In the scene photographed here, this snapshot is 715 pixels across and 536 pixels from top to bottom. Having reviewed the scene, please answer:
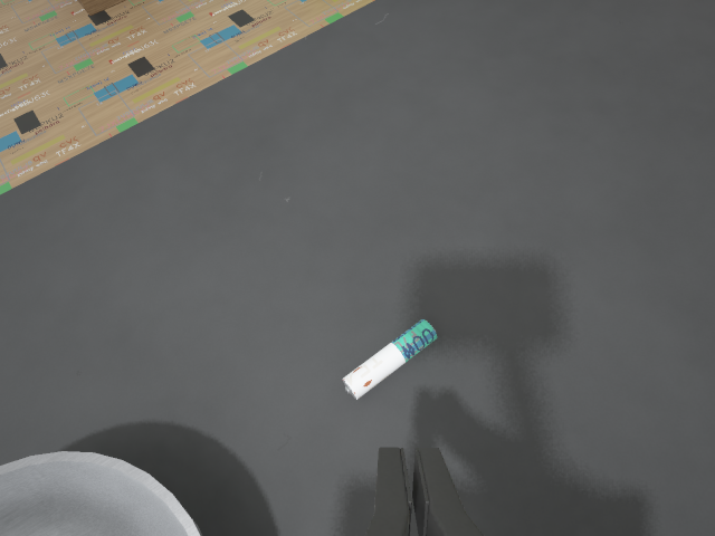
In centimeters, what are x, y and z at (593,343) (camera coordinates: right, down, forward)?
(10.2, 3.3, 19.7)

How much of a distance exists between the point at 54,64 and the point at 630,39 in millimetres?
1610

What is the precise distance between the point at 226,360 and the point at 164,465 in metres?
0.048

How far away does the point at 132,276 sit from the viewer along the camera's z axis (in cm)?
23.2

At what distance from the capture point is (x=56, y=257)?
24.1 centimetres

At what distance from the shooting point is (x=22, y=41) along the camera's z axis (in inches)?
57.07

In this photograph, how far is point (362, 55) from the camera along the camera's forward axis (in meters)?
0.306

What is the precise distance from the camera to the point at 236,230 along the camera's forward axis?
0.241 meters

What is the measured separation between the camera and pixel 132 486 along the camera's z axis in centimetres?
15.7

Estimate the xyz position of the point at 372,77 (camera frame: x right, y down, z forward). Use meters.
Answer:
(0.010, -0.123, 0.294)

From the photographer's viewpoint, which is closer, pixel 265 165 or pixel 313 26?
pixel 265 165

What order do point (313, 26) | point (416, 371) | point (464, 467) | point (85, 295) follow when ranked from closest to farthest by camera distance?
point (464, 467), point (416, 371), point (85, 295), point (313, 26)

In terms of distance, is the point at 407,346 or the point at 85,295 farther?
the point at 85,295

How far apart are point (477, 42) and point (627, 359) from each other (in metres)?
0.222

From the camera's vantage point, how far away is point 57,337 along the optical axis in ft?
0.713

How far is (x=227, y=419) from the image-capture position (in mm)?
192

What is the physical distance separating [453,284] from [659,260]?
0.097 meters
